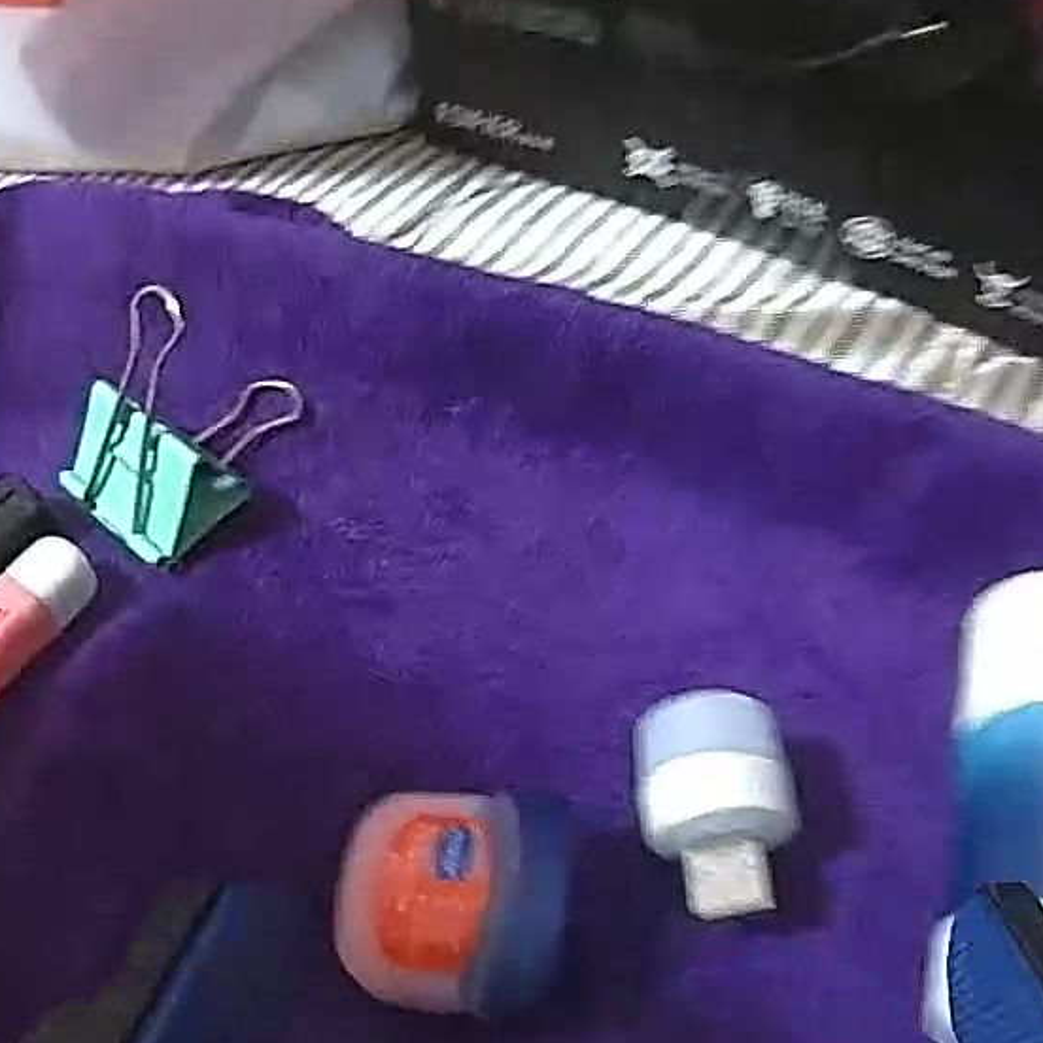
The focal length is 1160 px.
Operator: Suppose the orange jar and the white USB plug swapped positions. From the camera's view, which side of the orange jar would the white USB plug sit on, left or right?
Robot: left
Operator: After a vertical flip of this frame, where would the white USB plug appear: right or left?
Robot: right
